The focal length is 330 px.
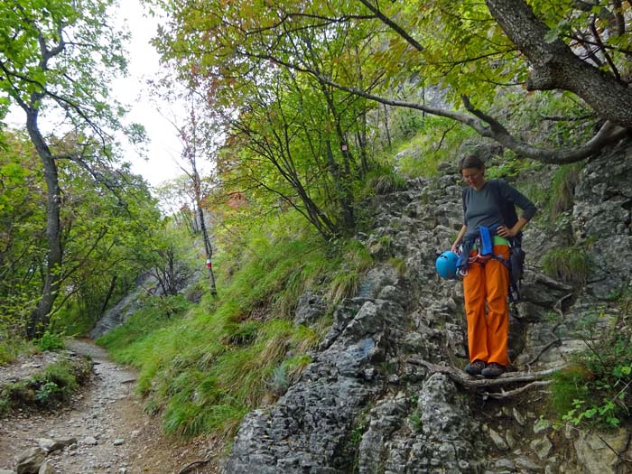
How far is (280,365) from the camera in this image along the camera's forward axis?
14.2ft

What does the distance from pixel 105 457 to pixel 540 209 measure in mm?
6760

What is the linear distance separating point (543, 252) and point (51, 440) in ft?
23.2

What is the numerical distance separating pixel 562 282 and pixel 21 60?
295 inches

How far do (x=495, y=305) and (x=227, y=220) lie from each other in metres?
5.97

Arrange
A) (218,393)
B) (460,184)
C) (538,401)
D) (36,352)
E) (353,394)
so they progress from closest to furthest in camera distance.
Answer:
(538,401), (353,394), (218,393), (460,184), (36,352)

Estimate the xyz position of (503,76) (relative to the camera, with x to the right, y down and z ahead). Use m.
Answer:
(2.17, -1.86, 3.81)

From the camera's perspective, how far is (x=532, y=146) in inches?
152

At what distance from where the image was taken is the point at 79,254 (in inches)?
532

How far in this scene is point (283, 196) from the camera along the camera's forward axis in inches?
246

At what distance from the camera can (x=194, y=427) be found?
4355 mm

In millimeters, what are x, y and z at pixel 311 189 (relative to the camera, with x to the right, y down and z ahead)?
(-83, -972, 6691)

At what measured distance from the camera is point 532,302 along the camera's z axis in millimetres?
3586

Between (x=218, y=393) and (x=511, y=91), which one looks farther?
(x=511, y=91)

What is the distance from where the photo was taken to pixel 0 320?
324 inches

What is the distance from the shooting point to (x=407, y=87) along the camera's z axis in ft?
31.9

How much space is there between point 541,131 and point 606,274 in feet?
9.49

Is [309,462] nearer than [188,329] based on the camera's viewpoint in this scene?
Yes

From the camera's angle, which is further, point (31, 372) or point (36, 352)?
point (36, 352)

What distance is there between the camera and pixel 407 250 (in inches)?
199

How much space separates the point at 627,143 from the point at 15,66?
309 inches

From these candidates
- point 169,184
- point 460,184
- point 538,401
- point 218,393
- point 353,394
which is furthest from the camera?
point 169,184

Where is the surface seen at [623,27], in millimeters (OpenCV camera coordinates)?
(3024, -2060, 3238)
